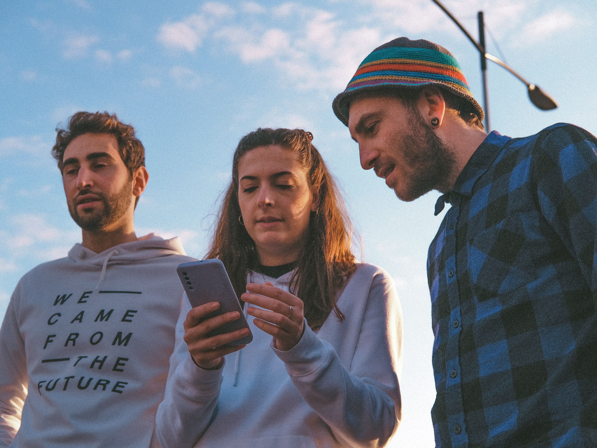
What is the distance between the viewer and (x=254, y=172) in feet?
13.1

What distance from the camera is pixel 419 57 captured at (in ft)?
10.6

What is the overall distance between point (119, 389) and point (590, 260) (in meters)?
3.04

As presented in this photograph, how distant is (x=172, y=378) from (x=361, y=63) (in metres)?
1.97

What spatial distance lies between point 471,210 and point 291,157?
62.8 inches

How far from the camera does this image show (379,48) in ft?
10.9

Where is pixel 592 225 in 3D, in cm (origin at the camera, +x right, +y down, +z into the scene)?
(97, 1, 210)

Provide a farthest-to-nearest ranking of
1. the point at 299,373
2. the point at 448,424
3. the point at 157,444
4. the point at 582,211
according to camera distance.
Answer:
the point at 157,444
the point at 299,373
the point at 448,424
the point at 582,211

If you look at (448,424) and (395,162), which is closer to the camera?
(448,424)

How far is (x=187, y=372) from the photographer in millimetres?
3259

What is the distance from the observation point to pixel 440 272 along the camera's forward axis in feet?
9.39

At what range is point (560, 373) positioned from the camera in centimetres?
216

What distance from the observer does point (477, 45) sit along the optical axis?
754 cm

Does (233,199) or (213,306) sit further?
(233,199)

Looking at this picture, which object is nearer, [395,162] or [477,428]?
[477,428]

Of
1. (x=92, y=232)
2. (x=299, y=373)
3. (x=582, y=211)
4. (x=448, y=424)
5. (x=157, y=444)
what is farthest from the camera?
(x=92, y=232)

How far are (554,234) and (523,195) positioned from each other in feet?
0.69

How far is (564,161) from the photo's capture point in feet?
7.46

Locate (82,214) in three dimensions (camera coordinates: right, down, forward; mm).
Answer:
(-1669, -70, 4896)

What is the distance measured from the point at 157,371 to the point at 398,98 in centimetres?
237

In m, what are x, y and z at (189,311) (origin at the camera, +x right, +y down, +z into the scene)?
(-0.55, 0.44, 3.20)

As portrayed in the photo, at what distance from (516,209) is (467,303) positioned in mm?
427

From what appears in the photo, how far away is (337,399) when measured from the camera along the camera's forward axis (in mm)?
3086
